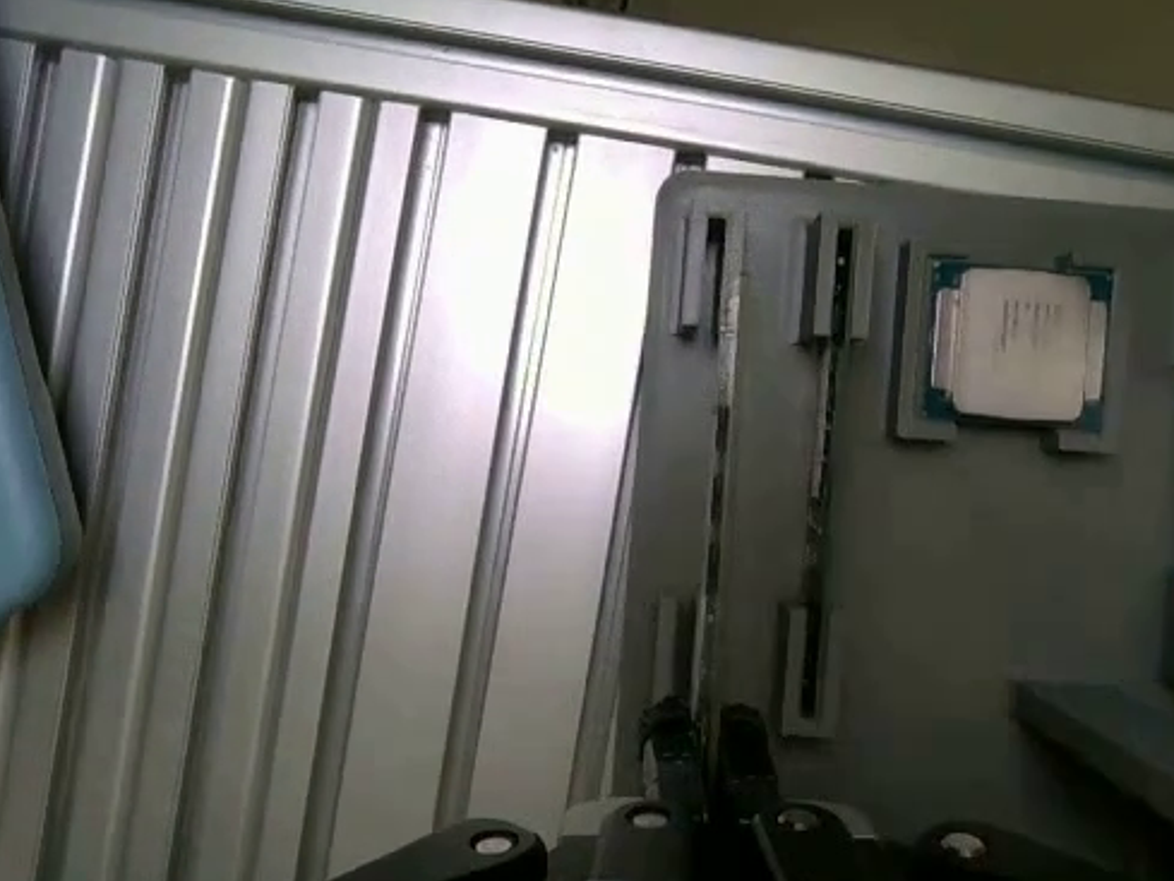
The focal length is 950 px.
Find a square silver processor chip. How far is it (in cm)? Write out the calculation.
Location: (1021, 334)
Edge pixels: (934, 340), (1104, 350)
Size in pixels = √((1104 - 934)² + (350 - 340)²) = 170 px
Real size ≈ 4.9 cm
Distance = focal length · real size / size in pixels = 950 · 4.9 / 170 = 27.4 cm
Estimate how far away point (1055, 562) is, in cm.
27.6
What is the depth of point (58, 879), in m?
0.284
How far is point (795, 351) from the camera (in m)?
0.276
